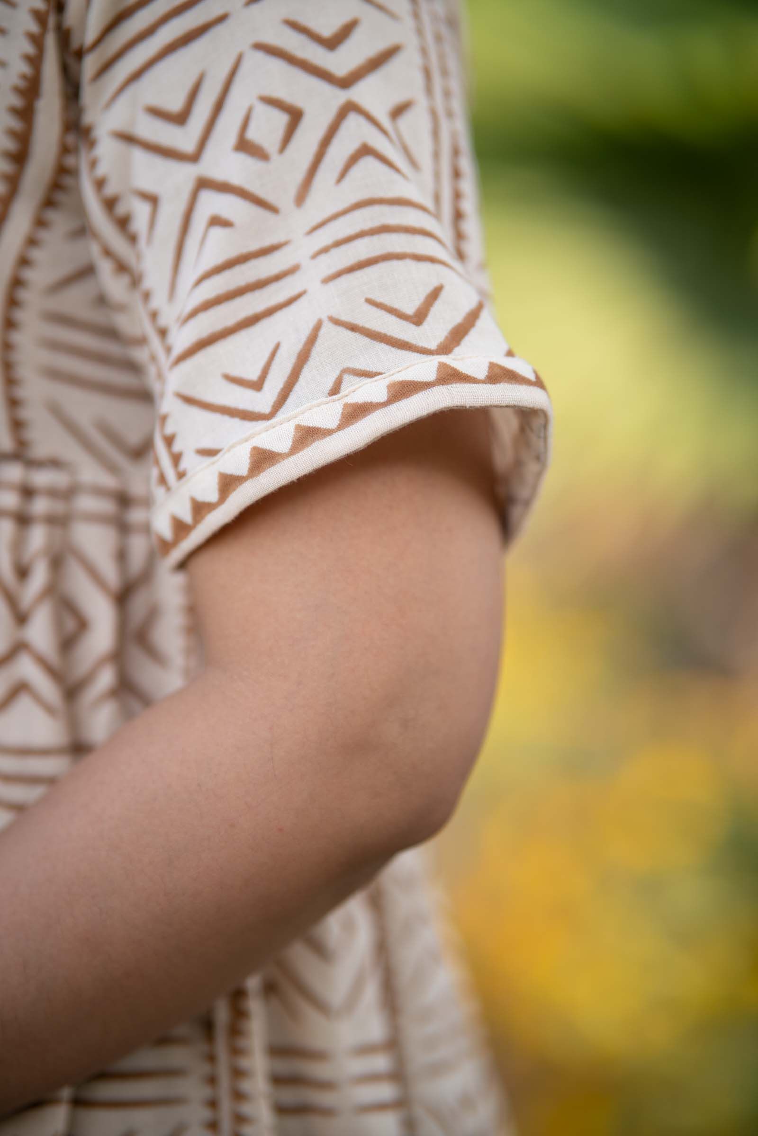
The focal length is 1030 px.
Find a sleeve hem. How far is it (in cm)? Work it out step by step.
Location: (358, 430)
Opposite edges: (154, 506), (549, 396)
Apparent size = √((549 − 154)² + (506 − 396)²) = 410 px
Actual size ≈ 11.0 cm
Depth = focal length × actual size / apparent size = 1030 × 11.0 / 410 = 27.6 cm
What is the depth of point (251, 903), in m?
0.29
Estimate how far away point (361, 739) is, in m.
0.28
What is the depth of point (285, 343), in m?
0.28
